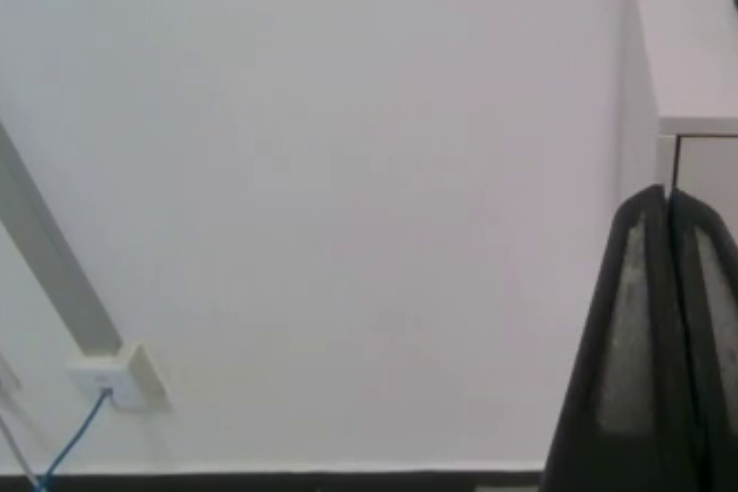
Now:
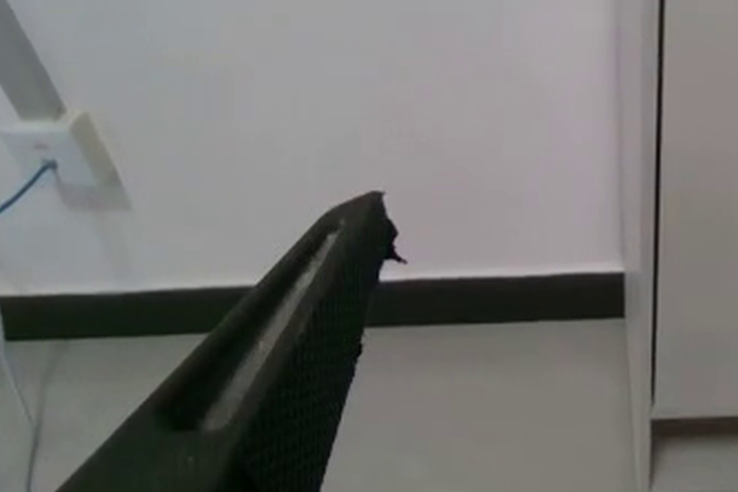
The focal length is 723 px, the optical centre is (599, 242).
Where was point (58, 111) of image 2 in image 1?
[116, 346]
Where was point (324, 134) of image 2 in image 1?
[352, 370]
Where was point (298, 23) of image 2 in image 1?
[336, 297]
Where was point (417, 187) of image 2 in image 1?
[430, 408]
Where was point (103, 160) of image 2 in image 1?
[152, 383]
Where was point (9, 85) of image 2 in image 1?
[77, 336]
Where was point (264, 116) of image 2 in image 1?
[300, 357]
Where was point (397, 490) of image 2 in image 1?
out of view
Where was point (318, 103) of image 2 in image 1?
[348, 350]
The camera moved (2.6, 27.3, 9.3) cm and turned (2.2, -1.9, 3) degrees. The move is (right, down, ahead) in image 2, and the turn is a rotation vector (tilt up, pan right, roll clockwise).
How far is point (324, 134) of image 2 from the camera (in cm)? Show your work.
In image 1: (352, 370)
Lens distortion: small
With the camera's turn undone = (352, 370) rotated by (-2.2, 1.9, -3) degrees = (384, 409)
Disparity in y = 409 − 134 = 275 px
Pixels from centre = 409 − 242 = 167 px
Depth = (focal length × move down − pixels from centre × move ahead) / disparity = (723 × 27.3 − 167 × 9.3) / 275 = (19737.9 − 1553.1) / 275 = 18184.8 / 275 = 66.1 cm
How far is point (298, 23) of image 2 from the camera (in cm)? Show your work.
In image 1: (336, 297)
Lens distortion: small
With the camera's turn undone = (336, 297) rotated by (-2.2, 1.9, -3) degrees = (366, 337)
Disparity in y = 337 − 23 = 314 px
Pixels from centre = 337 − 242 = 95 px
Depth = (focal length × move down − pixels from centre × move ahead) / disparity = (723 × 27.3 − 95 × 9.3) / 314 = (19737.9 − 883.5) / 314 = 18854.4 / 314 = 60.0 cm
